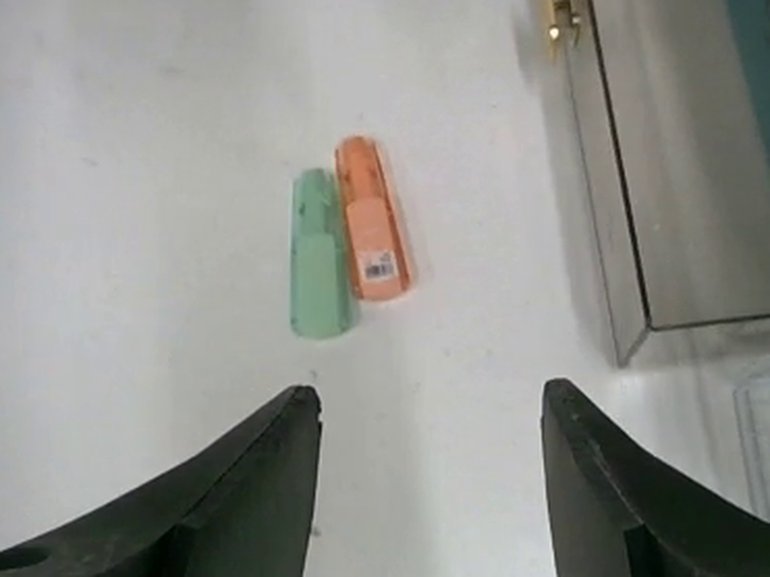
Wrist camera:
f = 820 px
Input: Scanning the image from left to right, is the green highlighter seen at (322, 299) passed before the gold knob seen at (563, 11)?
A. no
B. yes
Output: B
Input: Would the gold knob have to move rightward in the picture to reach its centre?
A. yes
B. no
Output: B
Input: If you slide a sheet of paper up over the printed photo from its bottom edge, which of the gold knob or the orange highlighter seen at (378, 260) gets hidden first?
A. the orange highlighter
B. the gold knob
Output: A
